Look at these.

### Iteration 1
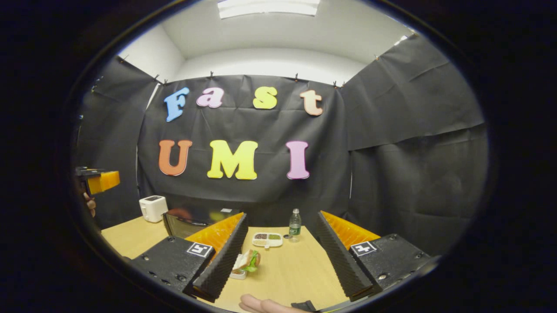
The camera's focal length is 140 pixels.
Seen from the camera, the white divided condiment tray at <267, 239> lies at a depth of 64 cm.
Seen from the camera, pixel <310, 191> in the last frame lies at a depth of 100 cm.

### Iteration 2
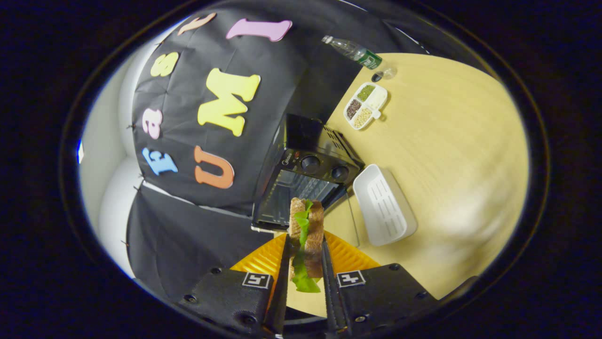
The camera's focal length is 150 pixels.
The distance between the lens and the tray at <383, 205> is 24 cm.
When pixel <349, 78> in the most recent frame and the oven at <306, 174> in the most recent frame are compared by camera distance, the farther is pixel <349, 78> in the most recent frame.
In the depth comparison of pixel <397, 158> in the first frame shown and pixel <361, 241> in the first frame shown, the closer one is pixel <361, 241> in the first frame shown.
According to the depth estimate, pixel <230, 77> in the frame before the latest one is 103 cm from the camera.
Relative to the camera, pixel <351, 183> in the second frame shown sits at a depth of 36 cm.
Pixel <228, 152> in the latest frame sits 77 cm from the camera.
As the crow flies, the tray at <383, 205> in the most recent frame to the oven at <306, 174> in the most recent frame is 17 cm.
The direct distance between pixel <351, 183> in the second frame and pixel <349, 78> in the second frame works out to 55 cm.
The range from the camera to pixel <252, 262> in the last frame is 8 cm.
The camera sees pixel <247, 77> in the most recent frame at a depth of 51 cm.
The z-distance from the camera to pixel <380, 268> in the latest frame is 6 cm.
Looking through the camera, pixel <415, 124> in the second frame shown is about 22 cm away.
